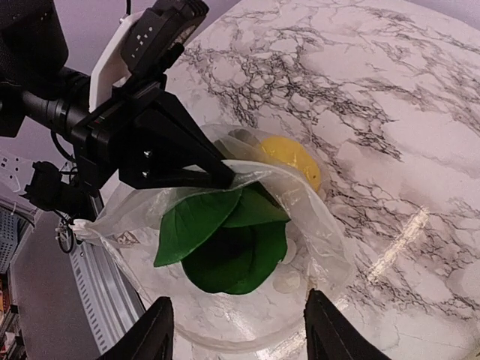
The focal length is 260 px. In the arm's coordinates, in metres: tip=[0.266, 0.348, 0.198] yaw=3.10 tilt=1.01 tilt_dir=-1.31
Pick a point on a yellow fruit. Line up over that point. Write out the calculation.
Yellow fruit: at (286, 150)
Spot straight below the gripper: (312, 301)
Error right in the picture: about 0.003 m
Error up in the picture: about 0.143 m
Picture right, in the arm's axes = (cos(yaw), sin(yaw)) = (cos(3.10), sin(3.10)) = (-0.999, 0.042)
Picture up, in the arm's axes = (-sin(yaw), cos(yaw)) = (-0.042, -0.999)
Move = error right * picture right + error up * picture up = 0.003 * (-0.999, 0.042) + 0.143 * (-0.042, -0.999) = (-0.009, -0.143) m
New position = tip + move = (0.266, 0.348) + (-0.009, -0.143) = (0.257, 0.205) m
Distance to move = sqrt((-0.009)^2 + (-0.143)^2) = 0.143 m
Lined up already (within 0.02 m)? 0.143 >= 0.02, so no
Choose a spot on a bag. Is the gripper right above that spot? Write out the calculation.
Bag: at (223, 322)
Spot straight below the gripper: (312, 301)
Error right in the picture: about -0.106 m
Error up in the picture: about -0.021 m
Picture right, in the arm's axes = (cos(yaw), sin(yaw)) = (cos(3.10), sin(3.10)) = (-0.999, 0.042)
Picture up, in the arm's axes = (-sin(yaw), cos(yaw)) = (-0.042, -0.999)
Move = error right * picture right + error up * picture up = -0.106 * (-0.999, 0.042) + (-0.021) * (-0.042, -0.999) = (0.107, 0.017) m
New position = tip + move = (0.266, 0.348) + (0.107, 0.017) = (0.373, 0.365) m
Distance to move = sqrt(0.107^2 + 0.017^2) = 0.108 m
Lined up (within 0.02 m)? 0.108 >= 0.02, so no
